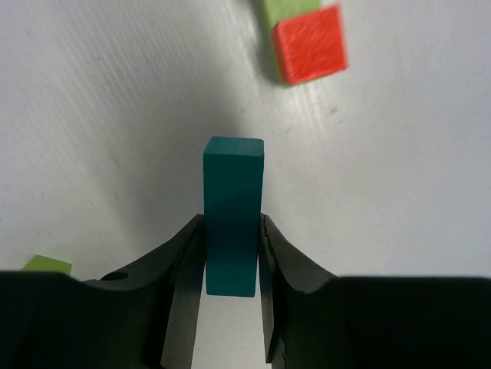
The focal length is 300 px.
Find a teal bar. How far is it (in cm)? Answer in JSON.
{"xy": [232, 159], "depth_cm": 12.2}
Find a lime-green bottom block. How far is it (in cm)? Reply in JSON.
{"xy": [40, 263], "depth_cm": 20.1}
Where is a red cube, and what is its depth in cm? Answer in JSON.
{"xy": [308, 40], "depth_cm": 11.8}
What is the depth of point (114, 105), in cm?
17.1
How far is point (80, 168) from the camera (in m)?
0.184
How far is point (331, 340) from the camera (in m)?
0.035
